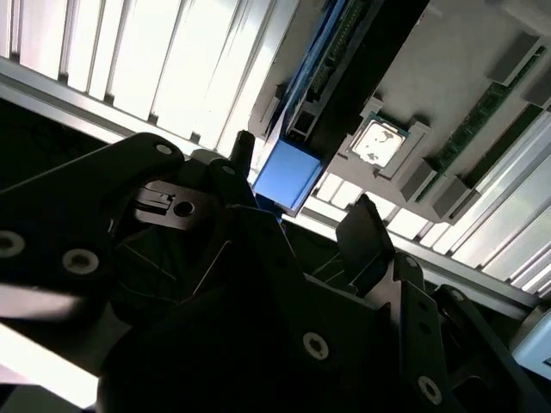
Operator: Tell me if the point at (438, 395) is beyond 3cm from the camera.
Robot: Yes
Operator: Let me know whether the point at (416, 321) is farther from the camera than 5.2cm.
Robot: Yes
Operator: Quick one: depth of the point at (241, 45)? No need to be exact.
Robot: Roughly 26cm.
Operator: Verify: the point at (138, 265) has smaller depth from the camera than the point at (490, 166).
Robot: No
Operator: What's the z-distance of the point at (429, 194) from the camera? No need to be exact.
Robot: Maybe 28cm.
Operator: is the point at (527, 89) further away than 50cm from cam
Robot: No
